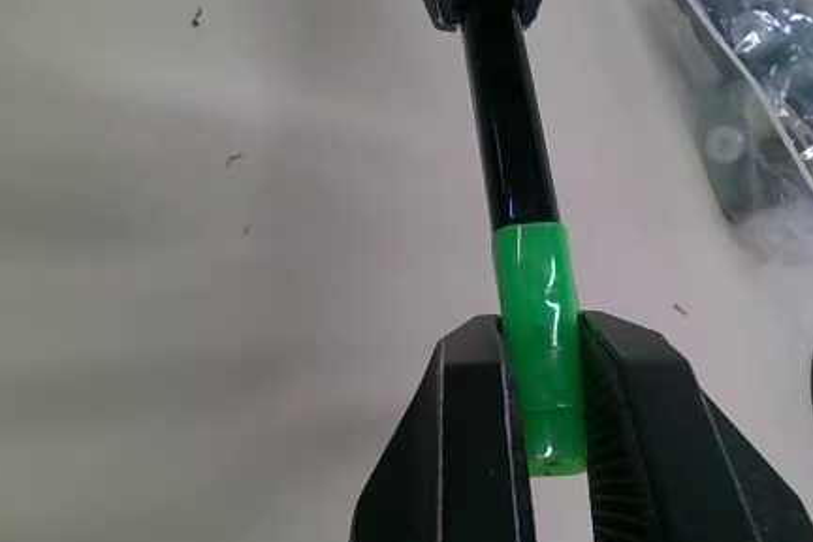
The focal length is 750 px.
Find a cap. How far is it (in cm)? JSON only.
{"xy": [541, 341], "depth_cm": 9.6}
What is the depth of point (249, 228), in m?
0.207
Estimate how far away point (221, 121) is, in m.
0.209
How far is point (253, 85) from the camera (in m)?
0.220
